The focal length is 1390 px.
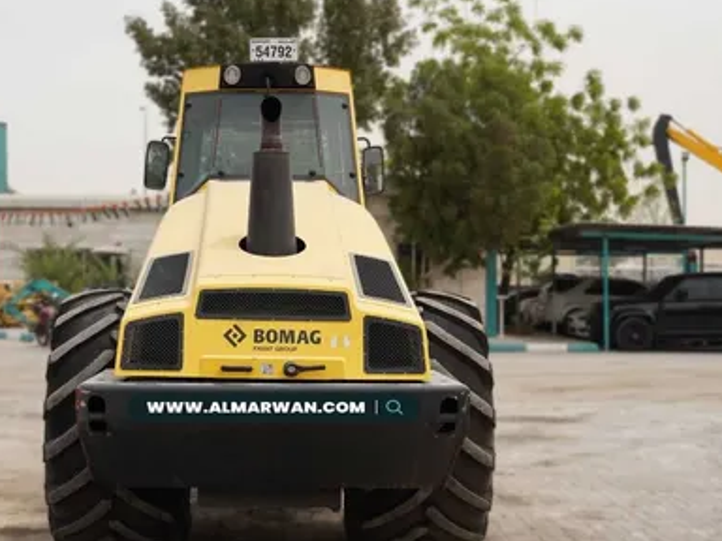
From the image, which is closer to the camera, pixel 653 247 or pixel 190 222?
pixel 190 222

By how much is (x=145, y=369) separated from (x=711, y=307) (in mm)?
26519

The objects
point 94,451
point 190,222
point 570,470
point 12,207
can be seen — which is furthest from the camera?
point 12,207

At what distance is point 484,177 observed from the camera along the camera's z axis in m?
35.4

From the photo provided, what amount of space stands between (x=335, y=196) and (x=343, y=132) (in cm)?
72

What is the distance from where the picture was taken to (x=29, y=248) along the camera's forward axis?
4342 cm

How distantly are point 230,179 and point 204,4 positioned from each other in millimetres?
30371

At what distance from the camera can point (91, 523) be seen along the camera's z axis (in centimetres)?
719

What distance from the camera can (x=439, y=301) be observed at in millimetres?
7950

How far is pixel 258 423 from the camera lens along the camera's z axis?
630cm

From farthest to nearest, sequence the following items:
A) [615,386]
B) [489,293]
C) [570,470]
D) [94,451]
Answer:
[489,293]
[615,386]
[570,470]
[94,451]

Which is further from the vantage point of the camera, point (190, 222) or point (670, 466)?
point (670, 466)

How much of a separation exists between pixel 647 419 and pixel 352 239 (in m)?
8.98

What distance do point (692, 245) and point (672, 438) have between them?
2164cm

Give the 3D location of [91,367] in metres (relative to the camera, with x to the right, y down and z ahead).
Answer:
(-1.38, 0.50, 7.05)

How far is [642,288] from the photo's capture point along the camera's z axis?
35845 millimetres

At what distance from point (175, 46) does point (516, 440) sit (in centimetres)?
2593

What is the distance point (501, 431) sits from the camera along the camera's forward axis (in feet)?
46.3

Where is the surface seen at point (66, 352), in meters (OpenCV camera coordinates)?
(-1.55, 0.43, 7.23)

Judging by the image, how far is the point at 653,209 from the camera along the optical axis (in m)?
56.0

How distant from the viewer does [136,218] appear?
143ft

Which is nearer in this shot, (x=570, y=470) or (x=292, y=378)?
(x=292, y=378)

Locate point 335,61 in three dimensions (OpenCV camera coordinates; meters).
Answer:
(-0.72, -5.90, 39.09)
